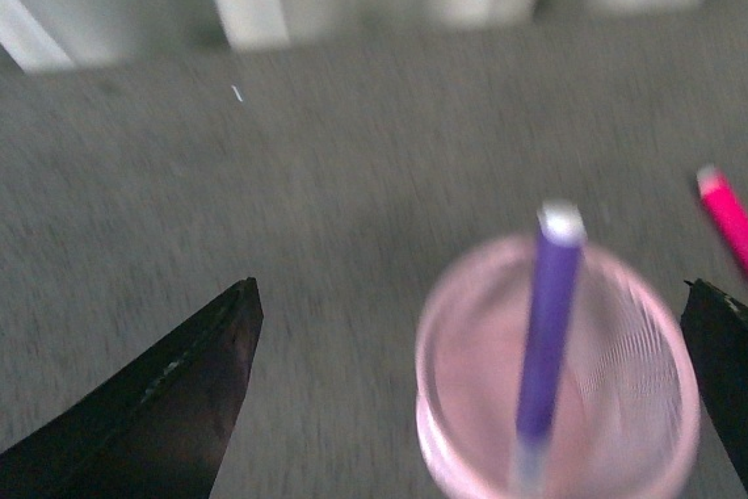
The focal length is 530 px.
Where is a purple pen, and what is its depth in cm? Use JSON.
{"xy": [561, 237], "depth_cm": 15.5}
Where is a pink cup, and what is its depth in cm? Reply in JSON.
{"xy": [646, 432], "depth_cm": 16.4}
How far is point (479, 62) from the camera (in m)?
0.406
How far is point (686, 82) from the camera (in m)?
0.413
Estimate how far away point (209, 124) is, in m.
0.347
